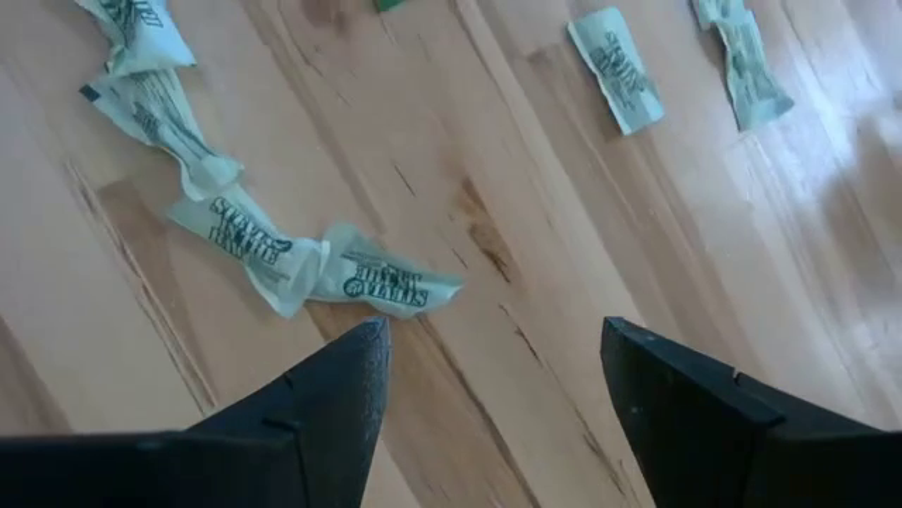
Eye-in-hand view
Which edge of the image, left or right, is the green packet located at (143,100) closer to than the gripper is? Left.
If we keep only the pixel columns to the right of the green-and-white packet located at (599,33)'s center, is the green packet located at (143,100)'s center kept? No.
